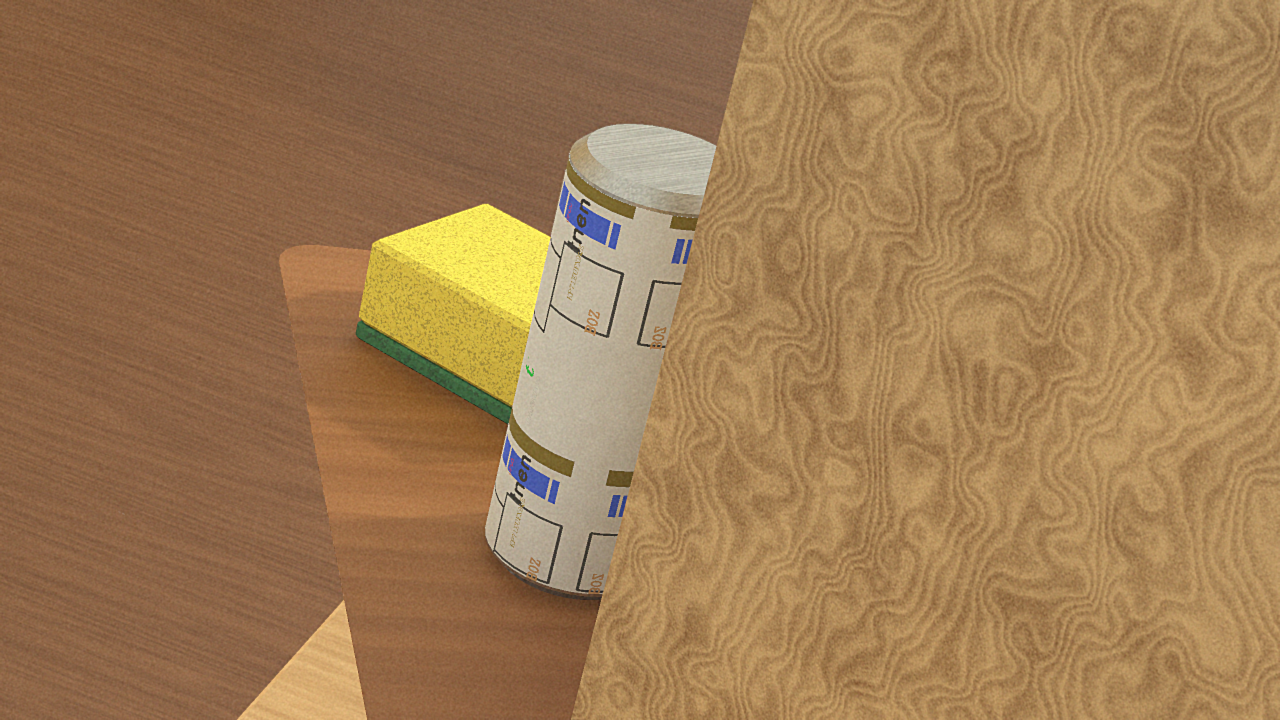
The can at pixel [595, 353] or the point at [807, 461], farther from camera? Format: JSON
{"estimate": "can at pixel [595, 353]"}

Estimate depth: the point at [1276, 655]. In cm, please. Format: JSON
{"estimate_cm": 47.9}

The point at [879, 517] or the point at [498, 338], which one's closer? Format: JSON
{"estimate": "point at [879, 517]"}

